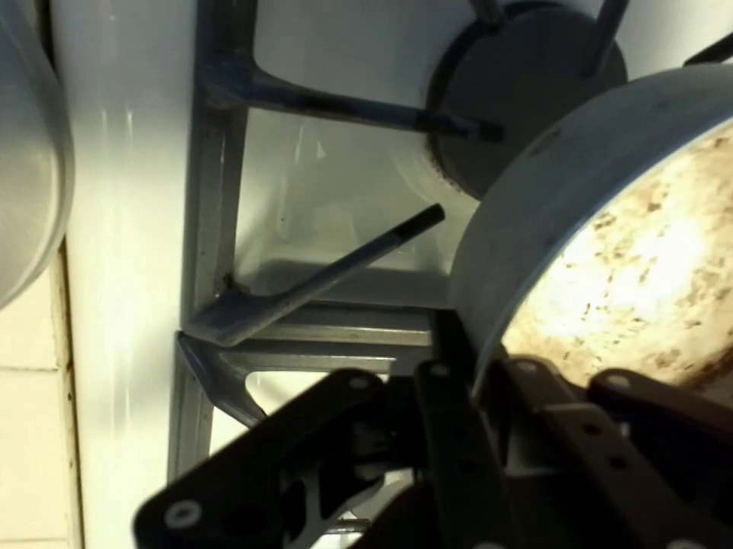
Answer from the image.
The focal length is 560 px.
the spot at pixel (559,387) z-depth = 5 inches
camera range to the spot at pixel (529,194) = 6 inches
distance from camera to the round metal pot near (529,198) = 5 inches
